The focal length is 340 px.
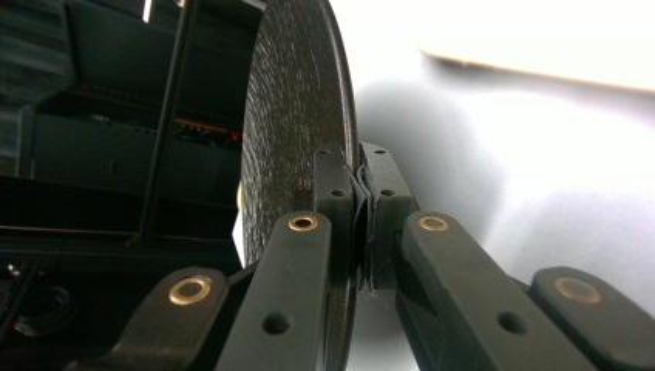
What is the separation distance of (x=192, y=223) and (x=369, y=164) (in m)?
1.67

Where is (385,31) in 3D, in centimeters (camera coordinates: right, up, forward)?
(3.8, 10.2, 22.1)

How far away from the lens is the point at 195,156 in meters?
1.61

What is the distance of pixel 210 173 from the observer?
165.4cm

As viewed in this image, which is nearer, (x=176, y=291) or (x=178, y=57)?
(x=176, y=291)

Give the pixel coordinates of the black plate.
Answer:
[298,116]

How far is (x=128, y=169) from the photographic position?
65.32 inches

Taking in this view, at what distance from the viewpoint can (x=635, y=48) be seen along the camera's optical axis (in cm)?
10.1

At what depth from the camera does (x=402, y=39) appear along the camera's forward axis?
0.20m

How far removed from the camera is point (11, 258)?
1.12m

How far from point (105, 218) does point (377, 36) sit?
170.9cm

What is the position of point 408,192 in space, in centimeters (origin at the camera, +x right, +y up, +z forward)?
(2.2, -0.2, 9.0)

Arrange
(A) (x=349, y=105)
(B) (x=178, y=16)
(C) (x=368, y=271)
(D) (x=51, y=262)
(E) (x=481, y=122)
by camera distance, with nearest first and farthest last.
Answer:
(C) (x=368, y=271)
(A) (x=349, y=105)
(E) (x=481, y=122)
(D) (x=51, y=262)
(B) (x=178, y=16)

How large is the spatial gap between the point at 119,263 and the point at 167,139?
0.58 metres

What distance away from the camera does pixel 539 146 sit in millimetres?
125

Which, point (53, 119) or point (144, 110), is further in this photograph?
point (144, 110)

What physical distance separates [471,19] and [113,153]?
1836mm

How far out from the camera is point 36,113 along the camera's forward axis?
1.47 meters
